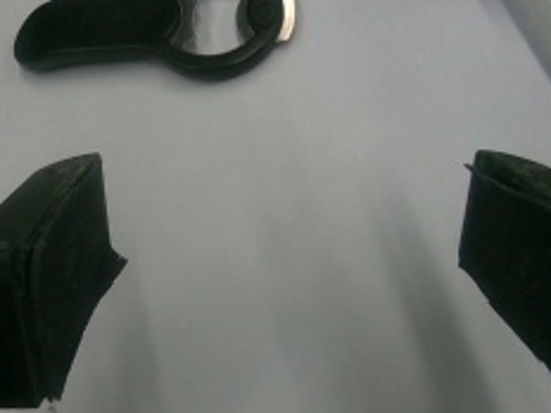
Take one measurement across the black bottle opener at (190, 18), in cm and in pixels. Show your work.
Physical span ≈ 9.4 cm
Opposite edges: (27, 18), (293, 18)
Apparent span = 293 - 27 = 266 px
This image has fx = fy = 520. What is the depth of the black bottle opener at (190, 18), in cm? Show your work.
Depth = focal length × physical span / apparent span = 520 × 9.4 / 266 = 18.4 cm
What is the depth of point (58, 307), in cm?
7.7
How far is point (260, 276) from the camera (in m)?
0.140
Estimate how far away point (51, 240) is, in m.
0.074
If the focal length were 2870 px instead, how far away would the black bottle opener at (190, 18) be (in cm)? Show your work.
Depth = focal length × physical span / apparent span = 2870 × 9.4 / 266 = 101.4 cm
